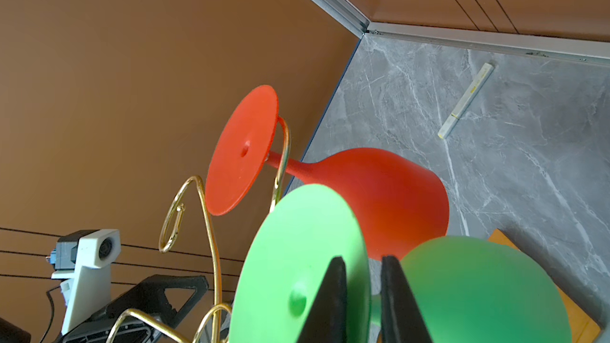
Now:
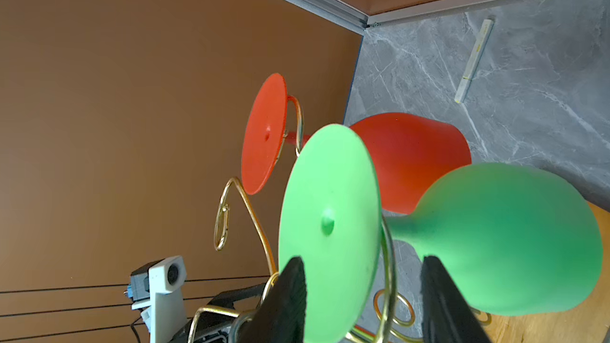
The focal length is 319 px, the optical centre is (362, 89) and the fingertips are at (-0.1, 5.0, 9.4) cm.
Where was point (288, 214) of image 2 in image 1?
[252, 277]
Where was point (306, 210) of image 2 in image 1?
[275, 279]
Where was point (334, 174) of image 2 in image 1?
[314, 246]
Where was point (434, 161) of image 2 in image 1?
[414, 213]
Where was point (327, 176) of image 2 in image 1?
[305, 245]
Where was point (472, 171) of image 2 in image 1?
[457, 245]
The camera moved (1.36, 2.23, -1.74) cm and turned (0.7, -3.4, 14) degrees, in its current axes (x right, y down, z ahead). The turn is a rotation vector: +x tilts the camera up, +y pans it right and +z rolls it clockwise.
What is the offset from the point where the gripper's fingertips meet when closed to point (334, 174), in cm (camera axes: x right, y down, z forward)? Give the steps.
Match in image 1: (314, 246)
Lens distortion: small
Without the rotation = (314, 246) rotated by (-0.7, 3.4, -14) degrees = (373, 255)
Disparity in y = 255 − 174 = 81 px
Pixels from centre = 255 − 89 = 166 px
Depth = (focal length × move down − pixels from centre × move ahead) ÷ disparity = (319 × 2.23 − 166 × (-1.74)) ÷ 81 = (711.37 − (-288.84)) ÷ 81 = 1000.21 ÷ 81 = 12.3 cm
Right of the camera ≈ -1.1 cm
Down from the camera ≈ 3.1 cm
From the fingertips = (right, down, depth) − fingertips = (-1.1, 3.1, 12.3) − (-0.1, 5.0, 9.4) = (-1.0, -1.9, 2.9) cm
Between the fingers? no
